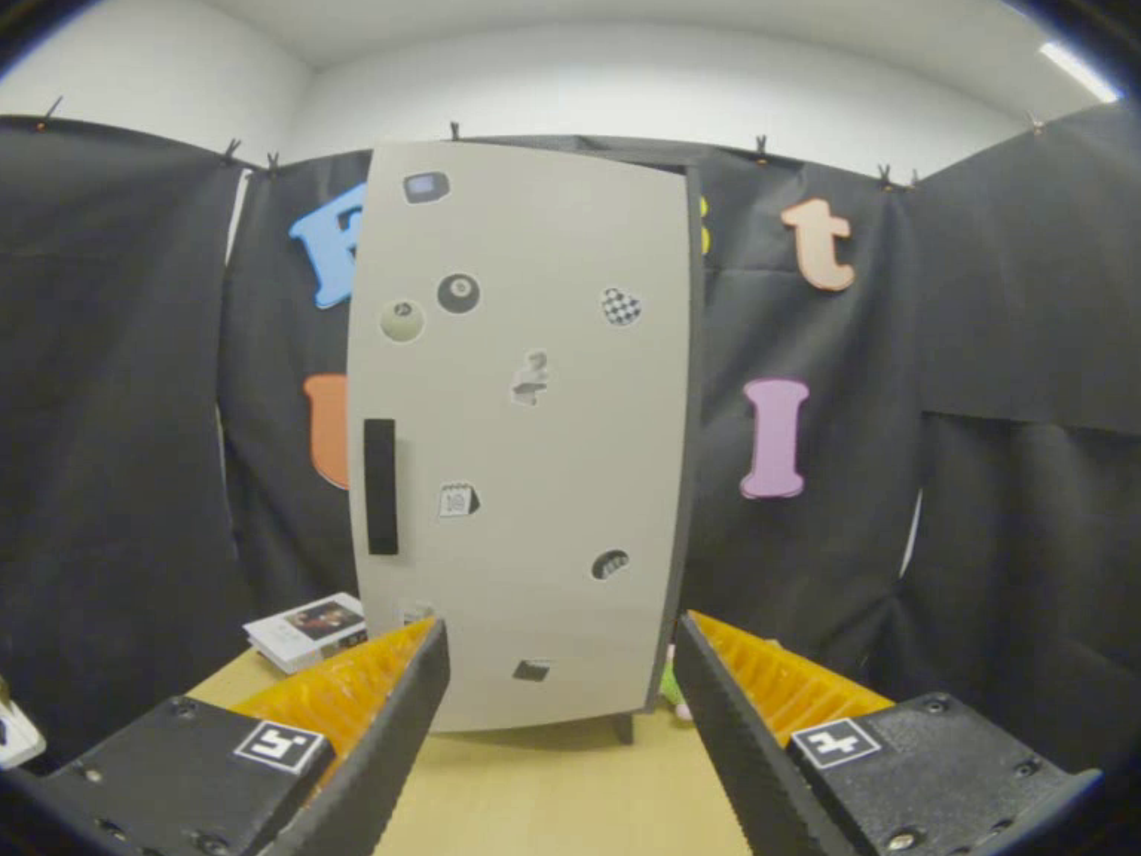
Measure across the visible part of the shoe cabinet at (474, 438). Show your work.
True size ≈ 37.3 cm
Endpoints: (348, 432), (694, 449)
Apparent size = √((694 − 348)² + (449 − 432)²) = 346 px
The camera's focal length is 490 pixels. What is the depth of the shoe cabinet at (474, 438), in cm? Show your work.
Depth = focal length × true size ÷ apparent size = 490 × 37.3 ÷ 346 = 52.8 cm
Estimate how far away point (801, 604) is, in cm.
107.2
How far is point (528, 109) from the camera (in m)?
1.07
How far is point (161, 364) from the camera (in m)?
0.88
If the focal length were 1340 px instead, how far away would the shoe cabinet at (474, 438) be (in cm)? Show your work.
Depth = focal length × true size ÷ apparent size = 1340 × 37.3 ÷ 346 = 144.5 cm
